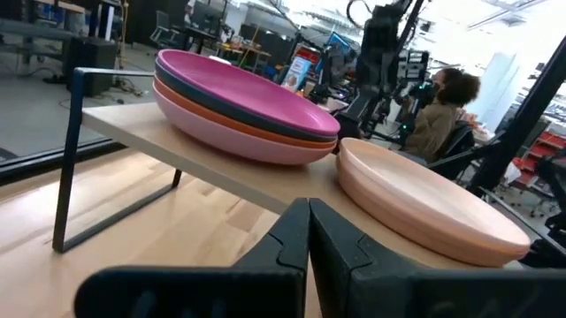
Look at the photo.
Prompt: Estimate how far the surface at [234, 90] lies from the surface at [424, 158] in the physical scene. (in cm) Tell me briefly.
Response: The surface at [424, 158] and the surface at [234, 90] sit about 206.6 cm from each other.

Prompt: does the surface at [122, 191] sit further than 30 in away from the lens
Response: No.

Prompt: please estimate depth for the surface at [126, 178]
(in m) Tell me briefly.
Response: From the lens, the surface at [126, 178] is about 0.441 m away.

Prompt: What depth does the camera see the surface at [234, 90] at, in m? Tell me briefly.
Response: The surface at [234, 90] sits 0.350 m from the camera.

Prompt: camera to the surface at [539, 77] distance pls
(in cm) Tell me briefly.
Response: The z-distance from the camera to the surface at [539, 77] is 63.1 cm.

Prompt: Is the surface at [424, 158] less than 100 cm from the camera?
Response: No.

